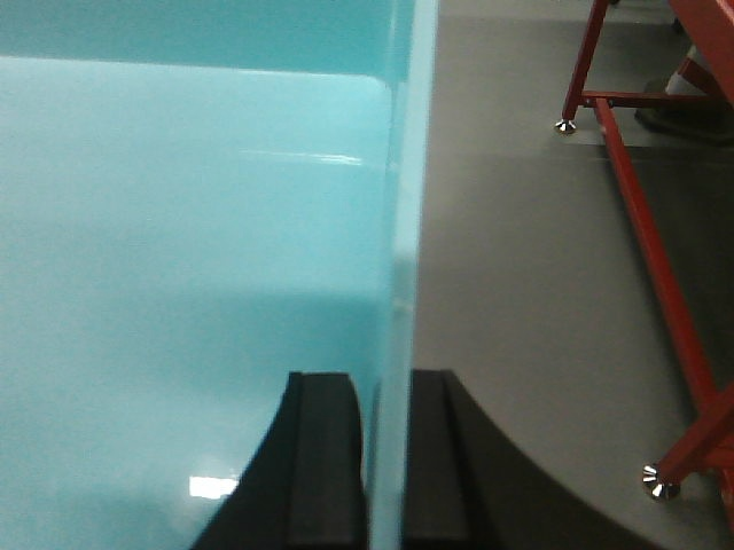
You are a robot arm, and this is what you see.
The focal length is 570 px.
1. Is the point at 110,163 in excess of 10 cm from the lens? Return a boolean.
true
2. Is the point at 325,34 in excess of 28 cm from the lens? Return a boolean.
false
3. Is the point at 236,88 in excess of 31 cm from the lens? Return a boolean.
false
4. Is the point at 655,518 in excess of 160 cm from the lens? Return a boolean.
false
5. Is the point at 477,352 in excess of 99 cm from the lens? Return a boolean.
true
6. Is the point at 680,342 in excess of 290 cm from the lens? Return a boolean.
false
